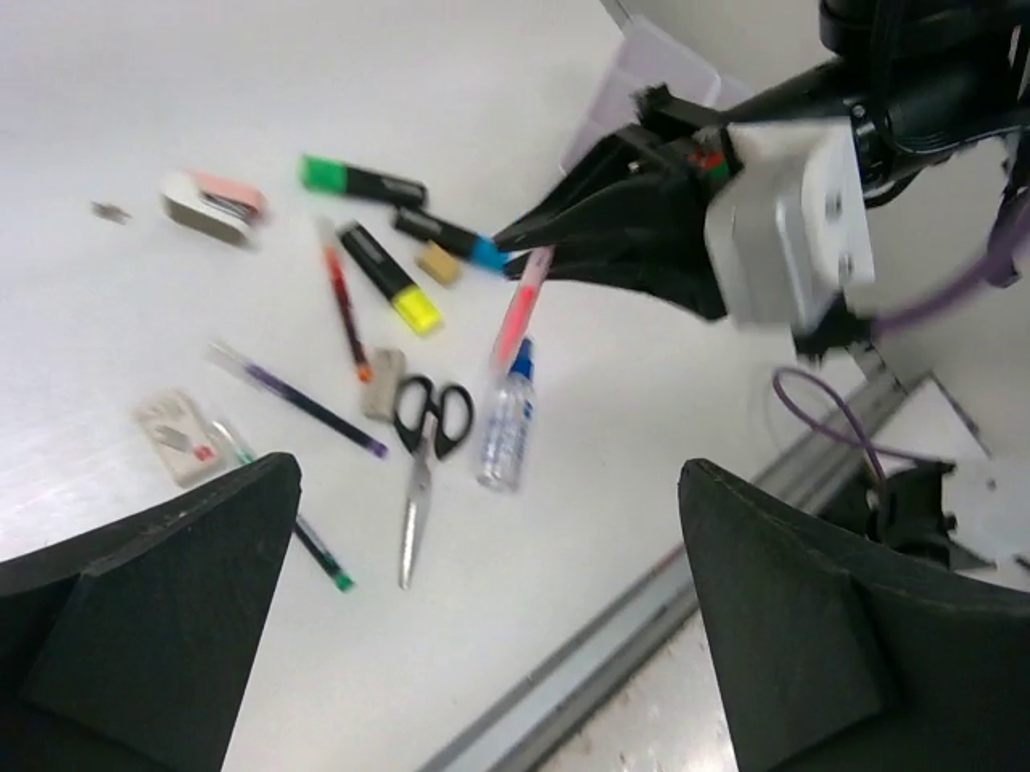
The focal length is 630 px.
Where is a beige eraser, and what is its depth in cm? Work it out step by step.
Position in the image: (435, 261)
Opposite edges: (424, 252), (457, 278)
Apparent size = sqrt((457 - 424)^2 + (278 - 252)^2) = 42 px
Physical size ≈ 3.5 cm
Distance from the camera = focal length * physical size / apparent size = 630 * 3.5 / 42 = 52.5 cm
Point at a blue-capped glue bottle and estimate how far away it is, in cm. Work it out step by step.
Position in the image: (512, 401)
Opposite edges: (496, 489), (525, 340)
Apparent size = sqrt((525 - 496)^2 + (489 - 340)^2) = 152 px
Physical size ≈ 12.6 cm
Distance from the camera = focal length * physical size / apparent size = 630 * 12.6 / 152 = 52.2 cm
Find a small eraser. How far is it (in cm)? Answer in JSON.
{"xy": [169, 418], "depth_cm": 39.9}
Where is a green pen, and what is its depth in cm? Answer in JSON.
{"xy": [222, 427], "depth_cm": 42.5}
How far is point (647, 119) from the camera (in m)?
0.28
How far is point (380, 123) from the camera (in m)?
0.57
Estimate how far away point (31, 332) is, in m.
0.40
